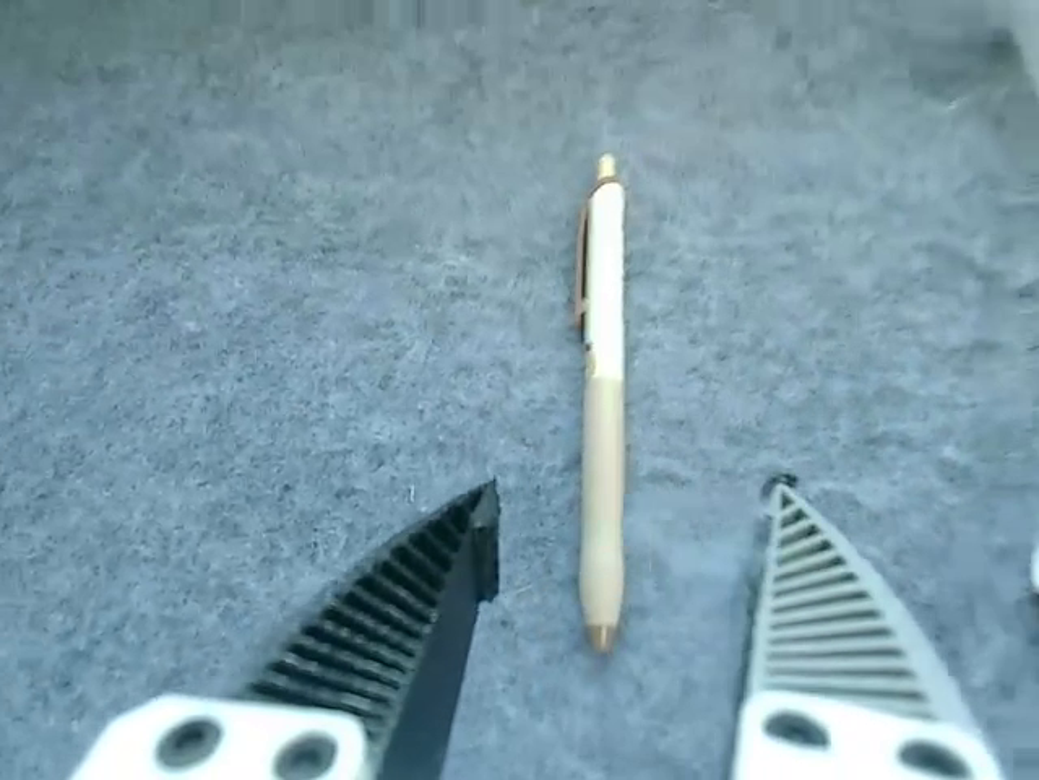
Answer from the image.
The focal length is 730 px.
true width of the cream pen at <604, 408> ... 0.4 inches
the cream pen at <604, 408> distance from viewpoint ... 7.4 inches
